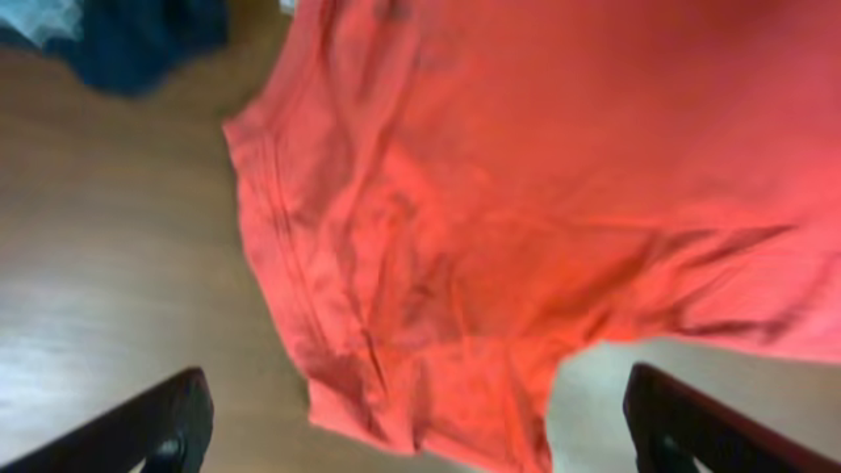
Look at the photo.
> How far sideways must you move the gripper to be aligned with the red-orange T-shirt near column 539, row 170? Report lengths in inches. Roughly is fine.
3 in right.
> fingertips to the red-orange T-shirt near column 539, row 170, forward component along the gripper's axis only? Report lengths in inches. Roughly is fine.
About 9 in.
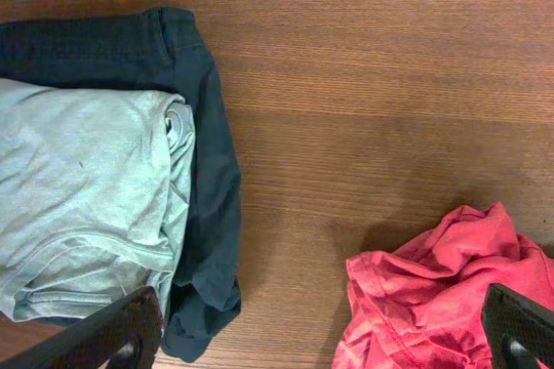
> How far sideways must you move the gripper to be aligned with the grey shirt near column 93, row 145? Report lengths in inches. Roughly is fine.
8 in left.
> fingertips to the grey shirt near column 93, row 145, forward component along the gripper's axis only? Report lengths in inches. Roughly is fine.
About 8 in.
